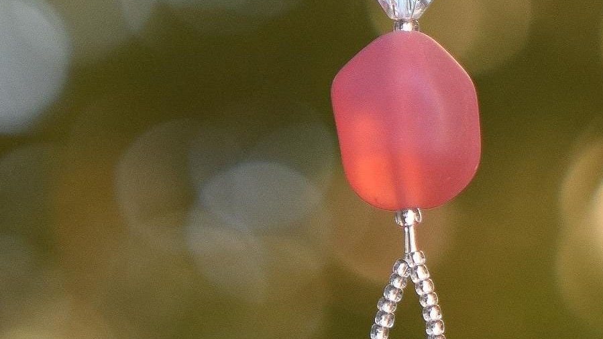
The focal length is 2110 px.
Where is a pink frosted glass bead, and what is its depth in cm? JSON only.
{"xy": [406, 123], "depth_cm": 19.9}
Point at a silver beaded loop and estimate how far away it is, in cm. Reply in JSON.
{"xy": [392, 300], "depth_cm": 20.4}
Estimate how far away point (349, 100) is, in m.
0.20
